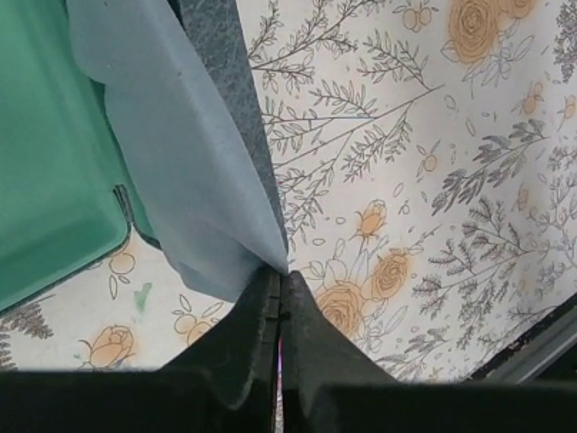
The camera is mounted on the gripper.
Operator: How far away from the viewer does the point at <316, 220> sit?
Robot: About 0.265 m
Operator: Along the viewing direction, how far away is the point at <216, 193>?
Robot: About 0.131 m
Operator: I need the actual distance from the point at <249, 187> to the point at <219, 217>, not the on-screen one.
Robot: About 0.013 m
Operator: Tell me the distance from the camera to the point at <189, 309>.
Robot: About 0.238 m
